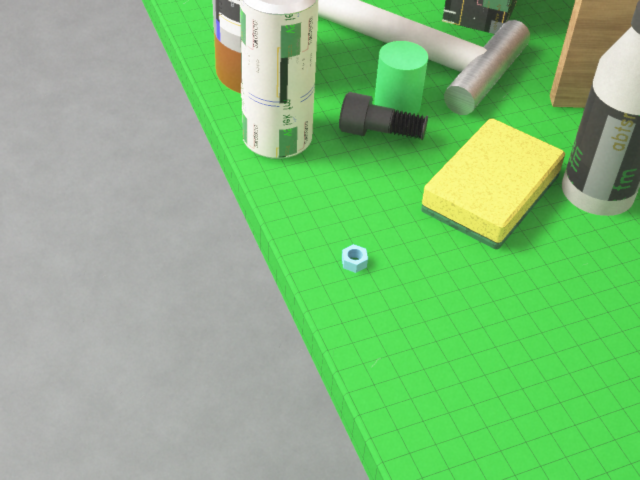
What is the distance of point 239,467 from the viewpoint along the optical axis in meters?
1.364

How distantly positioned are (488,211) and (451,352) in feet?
0.359

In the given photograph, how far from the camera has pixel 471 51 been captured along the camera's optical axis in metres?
0.789

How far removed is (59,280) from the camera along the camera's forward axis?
158.5 cm

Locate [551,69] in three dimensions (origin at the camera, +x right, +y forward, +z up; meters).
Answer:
(0.196, 0.818, 0.144)

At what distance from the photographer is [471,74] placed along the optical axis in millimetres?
764

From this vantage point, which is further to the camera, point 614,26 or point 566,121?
point 566,121

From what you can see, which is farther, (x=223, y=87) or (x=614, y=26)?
(x=223, y=87)

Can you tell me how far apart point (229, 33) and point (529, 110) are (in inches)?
9.73

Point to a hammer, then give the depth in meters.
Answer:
(438, 47), 0.798 meters

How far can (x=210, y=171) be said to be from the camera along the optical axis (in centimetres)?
178.0

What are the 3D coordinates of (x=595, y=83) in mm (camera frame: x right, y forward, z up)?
(184, 645, 105)

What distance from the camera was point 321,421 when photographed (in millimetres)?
1421

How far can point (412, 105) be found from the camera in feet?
2.486

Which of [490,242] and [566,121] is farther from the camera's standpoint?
[566,121]

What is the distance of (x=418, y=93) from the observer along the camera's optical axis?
29.65 inches

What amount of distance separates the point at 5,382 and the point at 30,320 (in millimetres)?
119

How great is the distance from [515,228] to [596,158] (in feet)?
0.240

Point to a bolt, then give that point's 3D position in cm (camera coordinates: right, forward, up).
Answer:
(378, 118), at (4.4, 72.9, 9.2)
